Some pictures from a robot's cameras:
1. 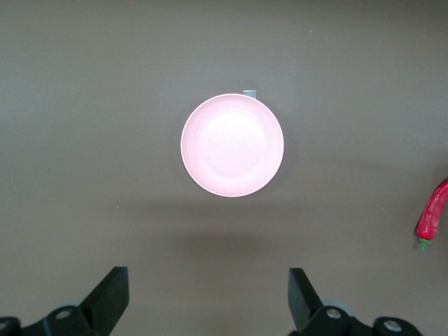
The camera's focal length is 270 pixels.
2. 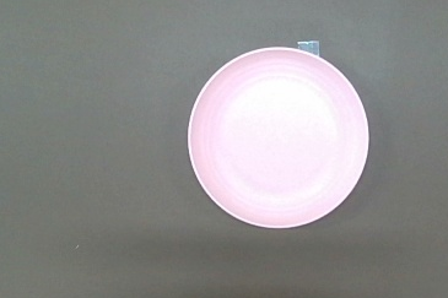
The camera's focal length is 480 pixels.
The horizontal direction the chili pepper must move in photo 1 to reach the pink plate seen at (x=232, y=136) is left.
